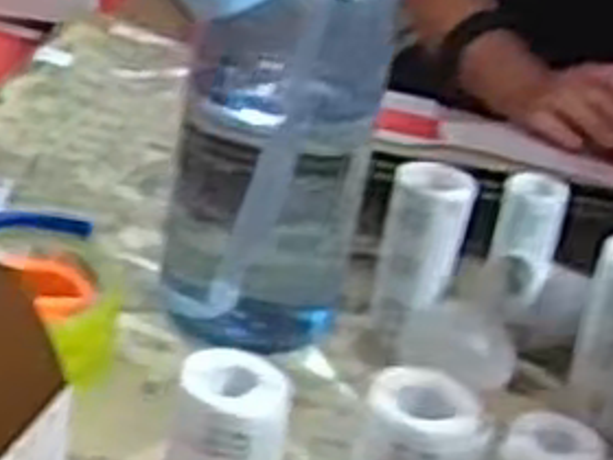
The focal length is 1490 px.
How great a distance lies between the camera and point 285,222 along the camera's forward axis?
0.877 meters

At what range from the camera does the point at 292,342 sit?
90.0 centimetres

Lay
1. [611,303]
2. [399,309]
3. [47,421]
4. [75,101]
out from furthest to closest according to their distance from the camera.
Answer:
[75,101] > [399,309] > [611,303] > [47,421]

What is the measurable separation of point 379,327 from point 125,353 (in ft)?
0.566

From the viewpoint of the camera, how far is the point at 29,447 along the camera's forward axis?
0.600 m

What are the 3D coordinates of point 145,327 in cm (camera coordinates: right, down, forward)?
(-9.6, 5.8, 88.7)

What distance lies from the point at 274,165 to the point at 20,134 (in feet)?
1.109

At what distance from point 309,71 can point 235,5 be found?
0.305 ft

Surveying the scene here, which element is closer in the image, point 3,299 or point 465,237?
point 3,299

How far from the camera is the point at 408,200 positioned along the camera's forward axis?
90.4 cm

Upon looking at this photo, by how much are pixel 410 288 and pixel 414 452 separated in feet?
0.913

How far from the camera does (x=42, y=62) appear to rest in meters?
1.263

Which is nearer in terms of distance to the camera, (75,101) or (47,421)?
(47,421)

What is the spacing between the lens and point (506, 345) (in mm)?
897

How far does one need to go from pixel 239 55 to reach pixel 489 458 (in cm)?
27.9

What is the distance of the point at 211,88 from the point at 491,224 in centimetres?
20.2

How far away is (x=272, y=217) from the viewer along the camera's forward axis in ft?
2.859

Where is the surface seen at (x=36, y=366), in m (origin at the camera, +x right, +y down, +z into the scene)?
(-0.116, 0.059, 0.630)

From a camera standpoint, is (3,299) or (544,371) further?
(544,371)

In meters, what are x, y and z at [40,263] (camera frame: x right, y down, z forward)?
(-0.154, 0.020, 0.851)

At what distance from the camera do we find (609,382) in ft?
2.815

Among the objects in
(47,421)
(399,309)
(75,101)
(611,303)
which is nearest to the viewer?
(47,421)

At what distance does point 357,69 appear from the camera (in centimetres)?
83.4
